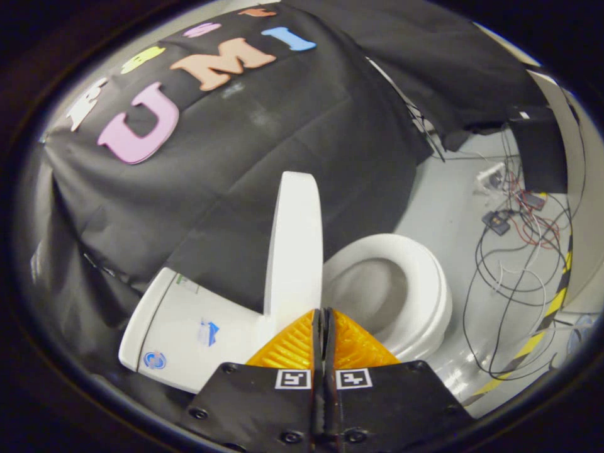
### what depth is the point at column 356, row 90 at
27.0 inches

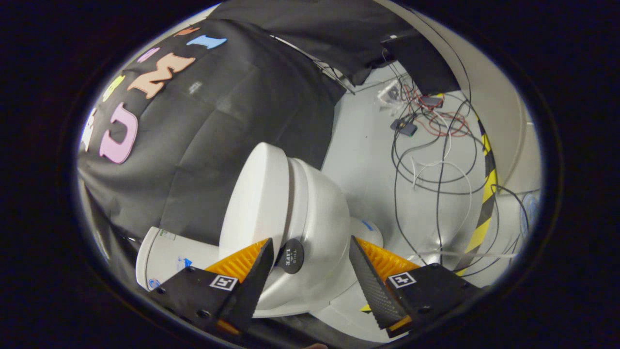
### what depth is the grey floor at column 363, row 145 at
27.2 inches

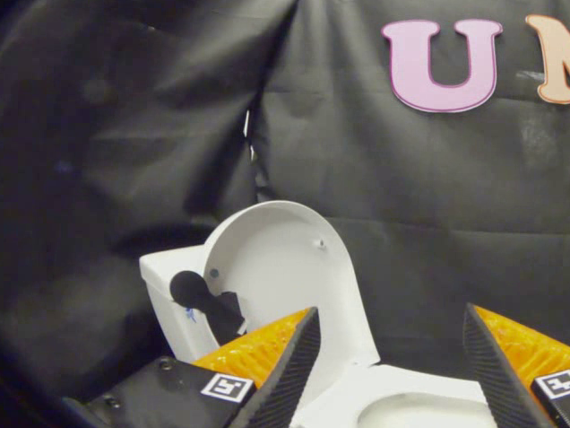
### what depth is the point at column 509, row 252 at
21.3 inches

